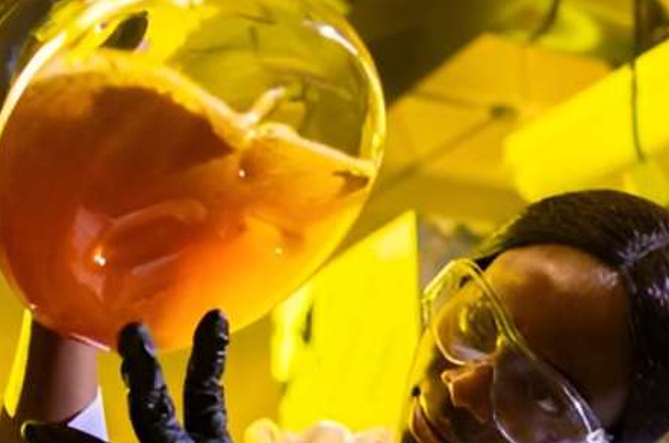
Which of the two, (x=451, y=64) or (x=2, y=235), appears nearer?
(x=2, y=235)

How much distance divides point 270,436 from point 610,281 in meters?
0.44

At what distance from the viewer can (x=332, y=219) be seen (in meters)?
0.76

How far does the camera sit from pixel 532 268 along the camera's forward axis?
1.04m

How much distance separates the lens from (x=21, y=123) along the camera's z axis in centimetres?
69

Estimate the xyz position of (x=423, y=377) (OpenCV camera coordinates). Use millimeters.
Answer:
(95, 168, 1064)

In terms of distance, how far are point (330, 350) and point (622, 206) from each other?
1047mm

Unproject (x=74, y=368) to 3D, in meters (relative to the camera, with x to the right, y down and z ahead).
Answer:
(-0.20, 0.11, 0.79)

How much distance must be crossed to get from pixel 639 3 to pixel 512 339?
165 centimetres

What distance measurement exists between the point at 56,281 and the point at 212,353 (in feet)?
0.40

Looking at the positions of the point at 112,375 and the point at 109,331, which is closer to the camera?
the point at 109,331

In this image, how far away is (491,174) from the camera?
4.83 meters

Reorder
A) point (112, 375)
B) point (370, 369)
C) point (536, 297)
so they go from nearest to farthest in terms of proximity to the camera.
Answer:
point (536, 297), point (370, 369), point (112, 375)

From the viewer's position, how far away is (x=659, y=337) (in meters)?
1.02

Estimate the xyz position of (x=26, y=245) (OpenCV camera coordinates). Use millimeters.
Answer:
(-205, 17, 686)

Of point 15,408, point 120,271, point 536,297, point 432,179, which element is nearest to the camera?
point 120,271

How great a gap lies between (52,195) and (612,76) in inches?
71.4

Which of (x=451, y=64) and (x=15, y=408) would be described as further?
(x=451, y=64)

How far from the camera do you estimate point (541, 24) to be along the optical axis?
8.89ft

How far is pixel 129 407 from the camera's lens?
2.14 ft

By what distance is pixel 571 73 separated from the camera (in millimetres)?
3912

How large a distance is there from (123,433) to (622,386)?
6.86 feet

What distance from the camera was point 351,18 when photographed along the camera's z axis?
247cm
